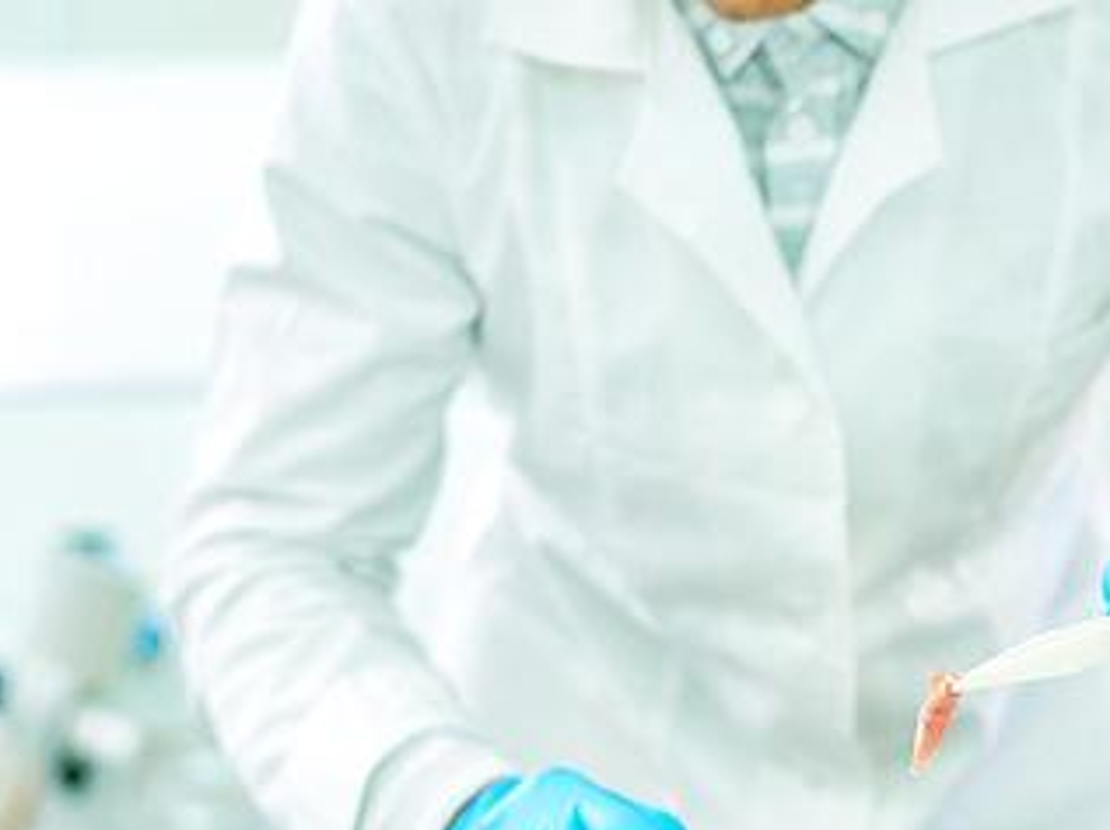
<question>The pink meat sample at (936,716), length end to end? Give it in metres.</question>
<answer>roughly 0.038 meters</answer>
